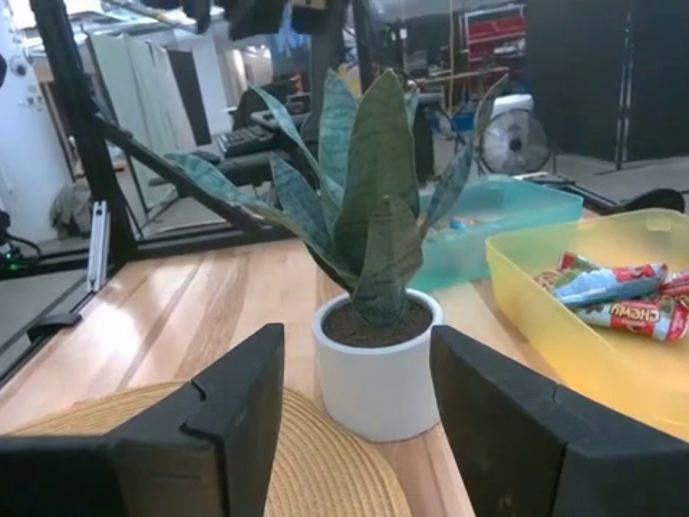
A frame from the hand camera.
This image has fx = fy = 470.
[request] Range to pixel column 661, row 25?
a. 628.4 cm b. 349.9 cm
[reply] b. 349.9 cm
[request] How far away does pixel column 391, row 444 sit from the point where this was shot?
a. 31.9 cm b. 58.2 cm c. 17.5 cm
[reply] a. 31.9 cm
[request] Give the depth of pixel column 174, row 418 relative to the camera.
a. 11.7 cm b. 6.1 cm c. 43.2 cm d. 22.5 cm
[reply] b. 6.1 cm
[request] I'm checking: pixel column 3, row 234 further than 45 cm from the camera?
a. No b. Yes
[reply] b. Yes
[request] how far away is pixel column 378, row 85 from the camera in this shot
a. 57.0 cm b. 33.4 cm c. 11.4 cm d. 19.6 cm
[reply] d. 19.6 cm
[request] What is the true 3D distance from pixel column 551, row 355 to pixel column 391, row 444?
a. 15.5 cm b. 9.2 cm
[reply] a. 15.5 cm
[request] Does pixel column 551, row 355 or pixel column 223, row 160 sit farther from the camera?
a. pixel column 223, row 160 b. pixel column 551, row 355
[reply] a. pixel column 223, row 160
